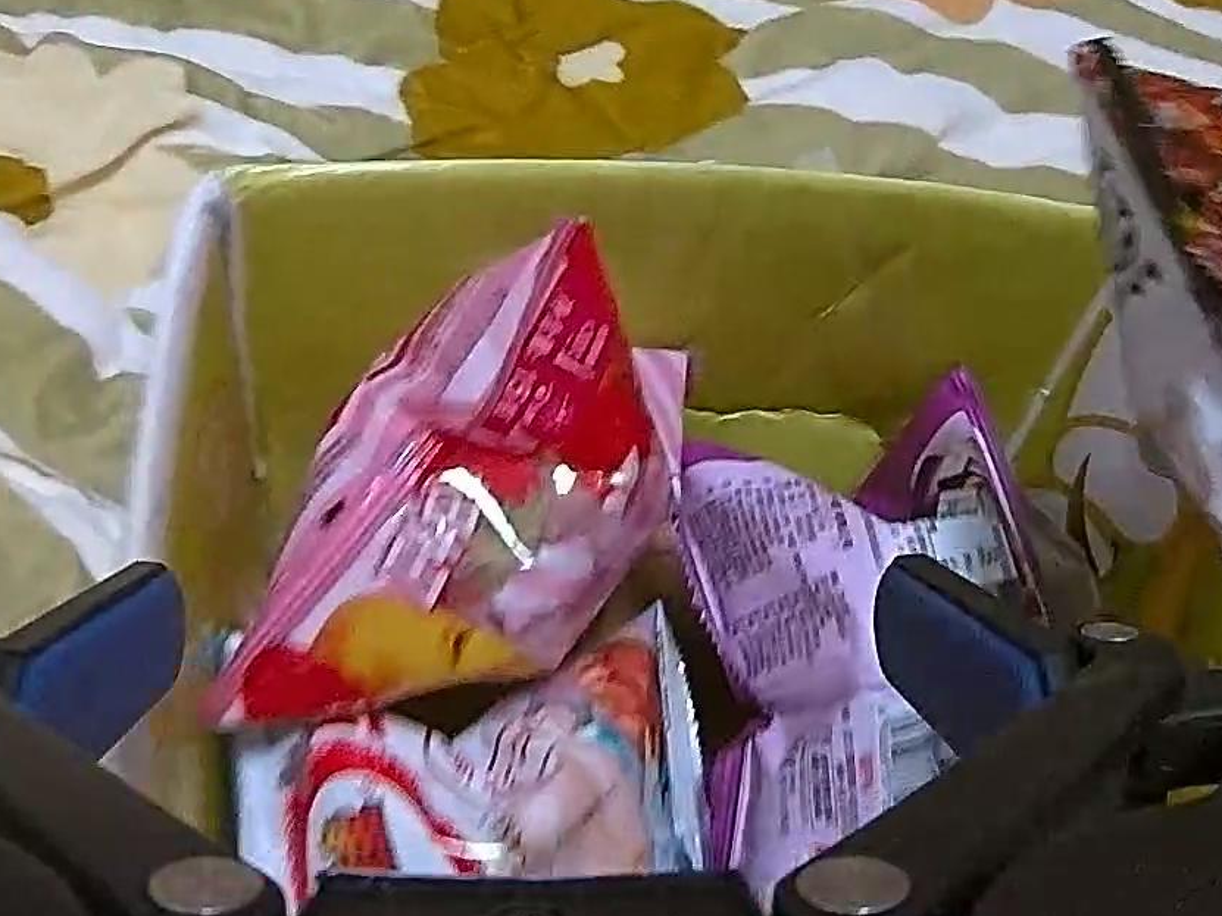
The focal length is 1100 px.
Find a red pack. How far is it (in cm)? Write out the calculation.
Position in the image: (488, 484)
Edge pixels: (314, 717), (616, 312)
Apparent span = √((616 − 314)² + (717 − 312)²) = 505 px
Physical span ≈ 9.2 cm
Distance from the camera = focal length × physical span ÷ apparent span = 1100 × 9.2 ÷ 505 = 20.0 cm
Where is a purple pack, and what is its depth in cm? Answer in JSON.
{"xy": [783, 557], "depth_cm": 24.1}
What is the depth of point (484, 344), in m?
0.196
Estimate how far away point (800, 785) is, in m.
0.225
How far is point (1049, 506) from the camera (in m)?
0.308
